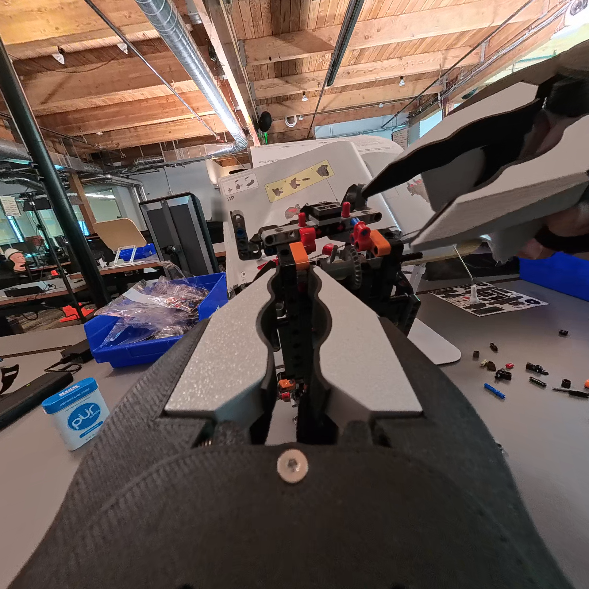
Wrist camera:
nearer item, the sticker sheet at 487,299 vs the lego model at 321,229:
The lego model.
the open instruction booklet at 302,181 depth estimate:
14.8in.
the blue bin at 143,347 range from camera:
18.2in.
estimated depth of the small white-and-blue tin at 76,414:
12.2in.
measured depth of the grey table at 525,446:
9.5in.
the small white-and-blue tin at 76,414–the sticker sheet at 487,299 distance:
29.5in.
